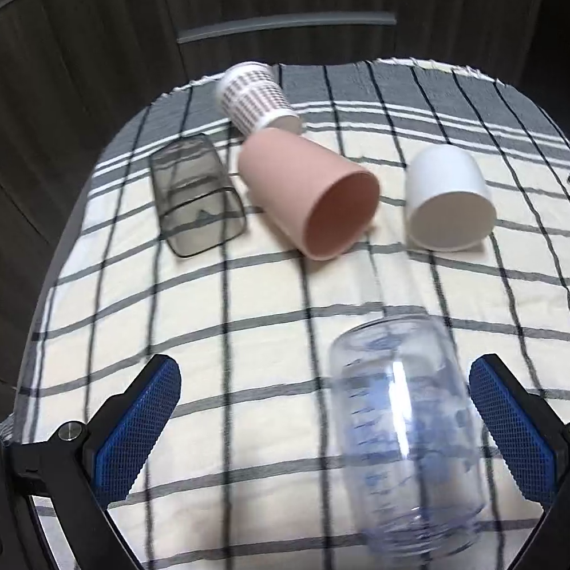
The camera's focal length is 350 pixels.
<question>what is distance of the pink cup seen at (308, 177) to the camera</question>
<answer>22.8 cm</answer>
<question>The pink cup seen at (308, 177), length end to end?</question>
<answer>11.7 cm</answer>
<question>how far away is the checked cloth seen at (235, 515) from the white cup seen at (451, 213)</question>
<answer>24.8 cm</answer>
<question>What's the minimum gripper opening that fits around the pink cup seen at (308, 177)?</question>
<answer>6.7 cm</answer>
